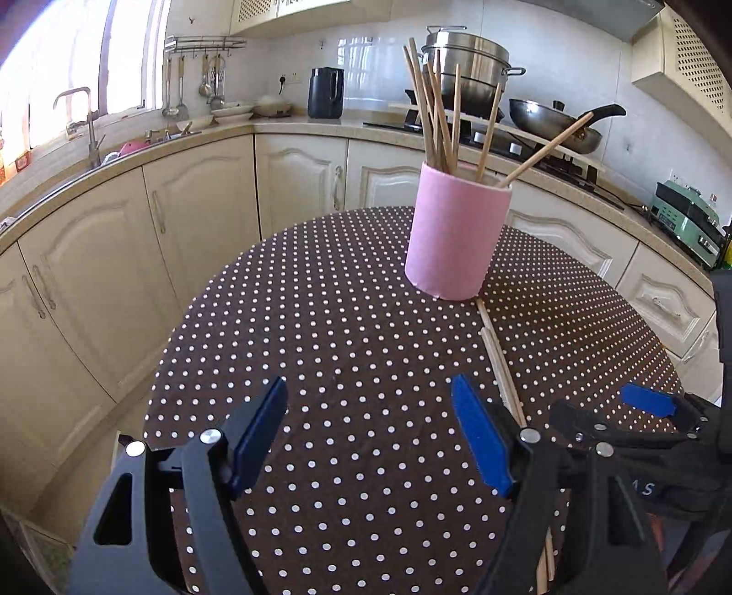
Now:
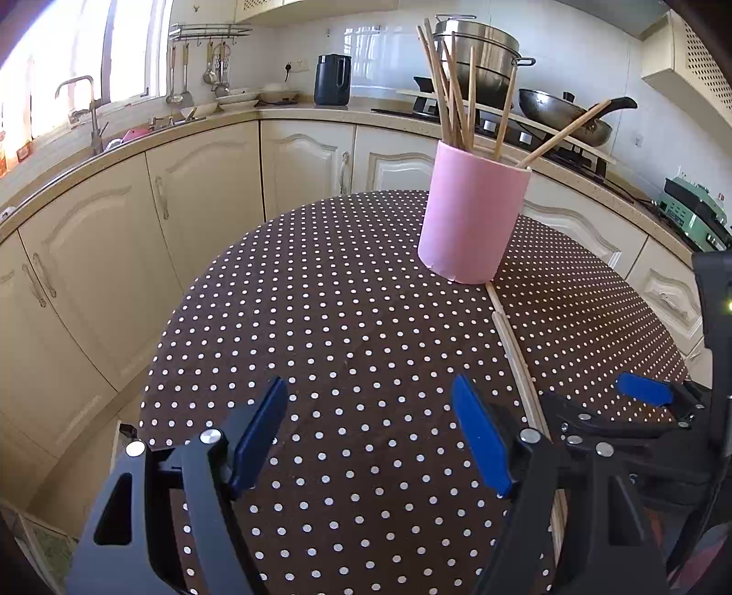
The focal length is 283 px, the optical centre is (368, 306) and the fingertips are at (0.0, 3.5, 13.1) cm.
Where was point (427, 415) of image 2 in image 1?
[410, 426]
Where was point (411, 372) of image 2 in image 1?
[395, 386]
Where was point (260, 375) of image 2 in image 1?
[255, 389]
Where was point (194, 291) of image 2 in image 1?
[192, 310]
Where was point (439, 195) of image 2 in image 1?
[423, 216]
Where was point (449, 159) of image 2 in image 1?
[431, 181]
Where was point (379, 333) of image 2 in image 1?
[365, 350]
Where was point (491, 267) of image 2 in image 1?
[475, 284]
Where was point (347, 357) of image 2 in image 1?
[335, 373]
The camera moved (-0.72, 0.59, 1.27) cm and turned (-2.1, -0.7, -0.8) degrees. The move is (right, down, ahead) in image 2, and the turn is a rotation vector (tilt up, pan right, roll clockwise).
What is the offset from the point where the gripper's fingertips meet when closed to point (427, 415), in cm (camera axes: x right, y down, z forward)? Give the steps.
Same point in image 1: (410, 426)
Lens distortion: too large to triangulate
Estimated depth ≈ 14.9 cm
Right of the camera ≈ 3.4 cm
Down from the camera ≈ 6.2 cm
From the fingertips = (right, down, depth) - fingertips = (3.4, 6.2, 14.9) - (0.0, 3.5, 13.1) = (3.4, 2.7, 1.8) cm
Would closing now pinch that exact spot? no
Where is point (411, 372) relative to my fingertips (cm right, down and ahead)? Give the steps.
Same point in image 1: (395, 386)
Lens distortion: small
With the camera's turn undone = (395, 386) rotated by (2.1, 0.7, 0.8) degrees = (397, 375)
Parallax in x = 397 - 411 = -14 px
Pixels from centre = 397 - 368 = 29 px
Depth = (focal length × move right - pixels from centre × move ahead) / parallax = (283 × (-0.72) - 29 × 1.27) / (-14) = (-203.76 - 36.83) / (-14) = -240.59 / (-14) = 17.2 cm
Right of the camera = (x - centre x) × depth / focal length = (411 - 368) × 17.2 / 283 = 2.6 cm
Down from the camera = (y - centre y) × depth / focal length = (372 - 306) × 17.2 / 283 = 4.0 cm
From the fingertips = (right, down, depth) - fingertips = (2.6, 4.0, 17.2) - (0.0, 3.5, 13.1) = (2.6, 0.5, 4.1) cm
Would closing now pinch that exact spot? no
